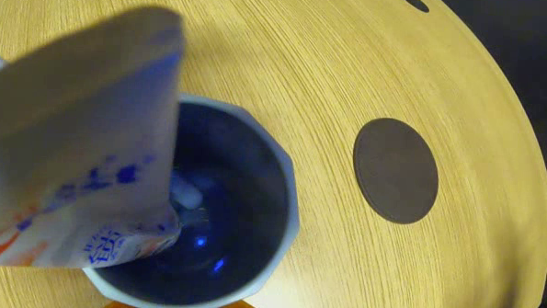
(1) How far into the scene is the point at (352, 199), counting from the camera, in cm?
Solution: 23.2 cm
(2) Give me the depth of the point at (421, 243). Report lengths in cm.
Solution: 24.2 cm
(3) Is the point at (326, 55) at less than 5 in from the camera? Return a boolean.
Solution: False
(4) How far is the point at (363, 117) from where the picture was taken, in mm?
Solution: 264 mm
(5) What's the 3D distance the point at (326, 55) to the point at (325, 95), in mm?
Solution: 55 mm
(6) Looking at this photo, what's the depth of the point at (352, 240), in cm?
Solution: 22.1 cm
